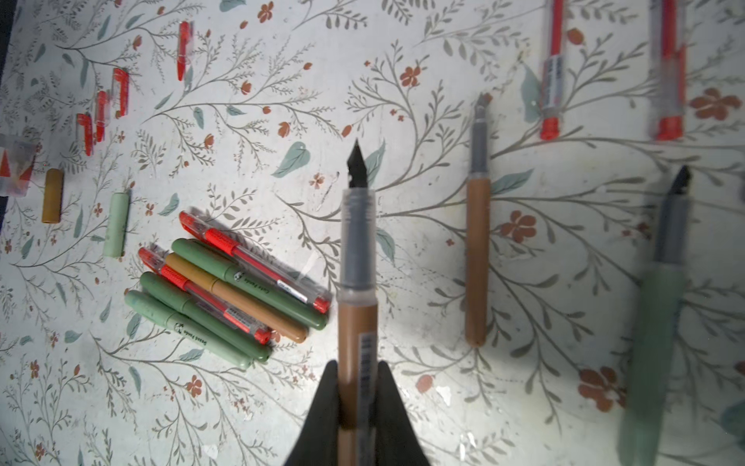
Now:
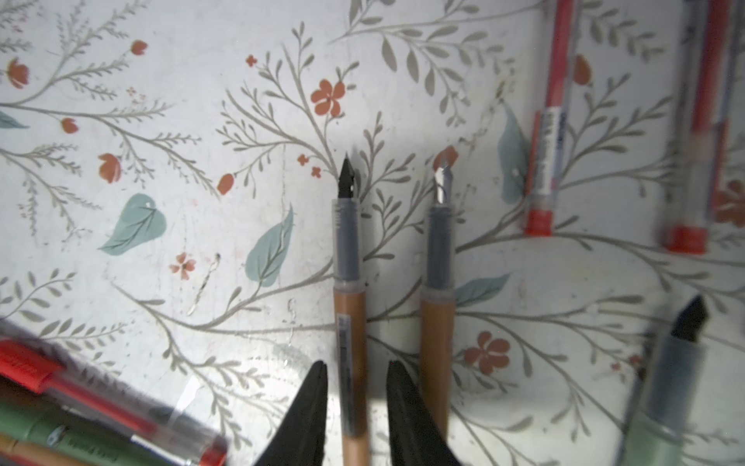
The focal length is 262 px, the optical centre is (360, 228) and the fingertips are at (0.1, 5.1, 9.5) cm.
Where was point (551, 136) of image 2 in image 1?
[552, 72]
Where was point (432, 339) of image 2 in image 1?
[473, 208]
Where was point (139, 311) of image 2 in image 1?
[288, 210]
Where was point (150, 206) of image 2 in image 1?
[303, 148]
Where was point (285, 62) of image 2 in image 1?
[386, 61]
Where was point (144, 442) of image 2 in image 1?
[284, 284]
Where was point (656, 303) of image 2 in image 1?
[656, 182]
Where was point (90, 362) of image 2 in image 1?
[256, 243]
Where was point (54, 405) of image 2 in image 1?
[236, 263]
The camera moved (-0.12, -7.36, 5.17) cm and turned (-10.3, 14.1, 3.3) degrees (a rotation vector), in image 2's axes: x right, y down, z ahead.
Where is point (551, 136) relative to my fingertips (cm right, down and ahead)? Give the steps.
Same point in image 1: (552, 72)
Lens distortion: small, but non-square pixels can throw off triangulation
Depth by eye ≈ 8.1 cm
Right of the camera = (x − centre x) × depth / focal length = (551 − 360) × 8.1 / 262 = 5.9 cm
Down from the camera = (y − centre y) × depth / focal length = (136 − 228) × 8.1 / 262 = -2.8 cm
Offset = (right, down, depth) − fingertips = (5.9, -2.8, 8.1) − (0.1, 5.1, 9.5) = (5.8, -7.9, -1.4) cm
Between the fingers? no
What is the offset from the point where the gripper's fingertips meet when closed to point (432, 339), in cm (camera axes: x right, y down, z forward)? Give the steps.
Same point in image 1: (473, 208)
Lens distortion: small
Corrected for the turn = (473, 208) rotated by (10.3, -14.1, -3.3) degrees = (402, 158)
Parallax in y = 158 − 339 = -181 px
Pixels from centre = 158 − 228 = -70 px
Depth = (focal length × move down − pixels from centre × move ahead) / parallax = (262 × (-7.36) − (-70) × 5.17) / (-181) = (-1928.32 − (-361.9)) / (-181) = -1566.42 / (-181) = 8.7 cm
Right of the camera ≈ 2.4 cm
Down from the camera ≈ 3.4 cm
Offset = (right, down, depth) − fingertips = (2.4, 3.4, 8.7) − (0.1, 5.1, 9.5) = (2.3, -1.7, -0.8) cm
Between the fingers? no
